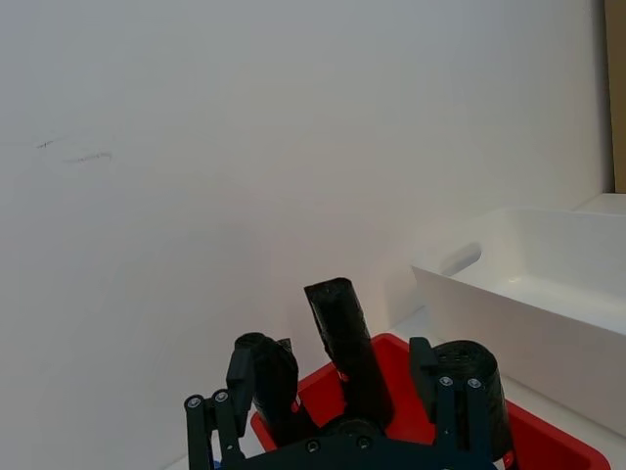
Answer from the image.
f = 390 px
Set the gripper width for the black roll near (334, 301): how wide is it? Tell me briefly.

Something like 41mm.

depth from camera for the black roll near (334, 301)
Tell me briefly.

Approximately 361mm.

How long would the black roll near (334, 301) be if I held it up to a ruler? Tell me briefly.

It measures roughly 150mm.

